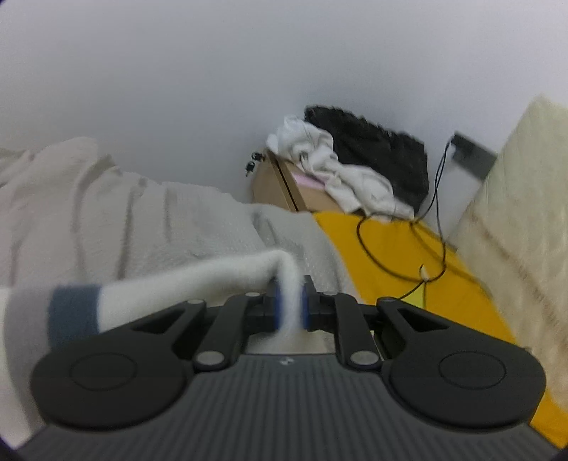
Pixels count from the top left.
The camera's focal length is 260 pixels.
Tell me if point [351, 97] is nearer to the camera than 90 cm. Yes.
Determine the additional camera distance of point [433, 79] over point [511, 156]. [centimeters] 29.7
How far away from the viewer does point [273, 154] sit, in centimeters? 69.6
